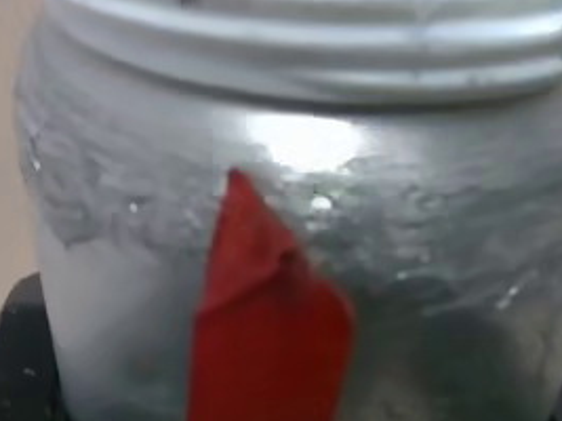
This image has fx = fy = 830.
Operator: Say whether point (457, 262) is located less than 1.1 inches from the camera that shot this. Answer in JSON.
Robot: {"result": false}
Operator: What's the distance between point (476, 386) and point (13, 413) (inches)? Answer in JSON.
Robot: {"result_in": 1.3}
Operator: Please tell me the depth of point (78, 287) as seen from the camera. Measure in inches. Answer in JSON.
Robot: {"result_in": 2.3}
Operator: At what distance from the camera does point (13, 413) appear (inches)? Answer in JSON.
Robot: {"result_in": 2.4}
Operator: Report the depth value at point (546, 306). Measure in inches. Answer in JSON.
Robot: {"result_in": 2.3}
